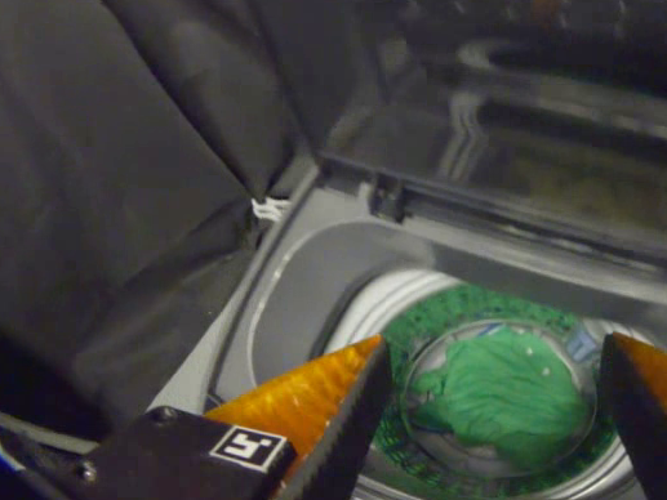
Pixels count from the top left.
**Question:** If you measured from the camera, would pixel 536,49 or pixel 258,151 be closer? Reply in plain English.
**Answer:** Pixel 536,49 is nearer the lens.

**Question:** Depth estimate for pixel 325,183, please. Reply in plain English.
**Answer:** About 12.3 inches.

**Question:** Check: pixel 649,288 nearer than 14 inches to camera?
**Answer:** yes

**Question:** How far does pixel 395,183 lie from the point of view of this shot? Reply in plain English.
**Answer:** I'd estimate 10.8 inches.

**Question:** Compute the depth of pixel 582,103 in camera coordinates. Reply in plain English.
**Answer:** I'd say 5.6 inches.

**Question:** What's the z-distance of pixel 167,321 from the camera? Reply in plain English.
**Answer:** It's 50.2 inches away.

